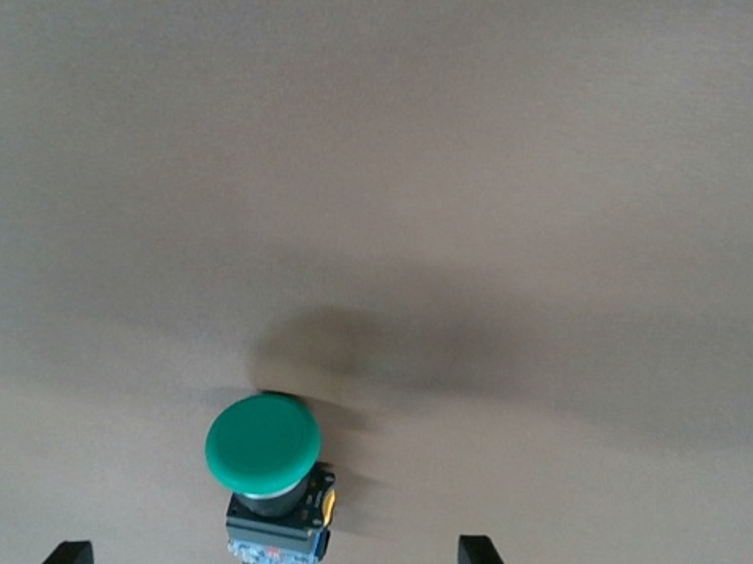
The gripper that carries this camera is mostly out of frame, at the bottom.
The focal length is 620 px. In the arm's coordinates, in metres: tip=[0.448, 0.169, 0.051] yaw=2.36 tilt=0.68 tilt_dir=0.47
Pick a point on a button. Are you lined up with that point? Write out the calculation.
Button: pixel (266, 464)
Spot straight below the gripper: (333, 385)
Gap right in the image ~ -0.015 m
Gap up in the image ~ -0.012 m
Image right, in the arm's axes = (cos(yaw), sin(yaw)) = (cos(2.36), sin(2.36)) = (-0.710, 0.704)
Image up, in the arm's axes = (-sin(yaw), cos(yaw)) = (-0.704, -0.710)
Move = gap right * image right + gap up * image up = -0.015 * (-0.710, 0.704) + (-0.012) * (-0.704, -0.710) = (0.019, -0.002) m
Goal = tip + move = (0.448, 0.169) + (0.019, -0.002) = (0.467, 0.167) m
Distance to move = sqrt(0.019**2 + (-0.002)**2) = 0.019 m
Lined up (within 0.02 m)? 0.019 < 0.02, so yes
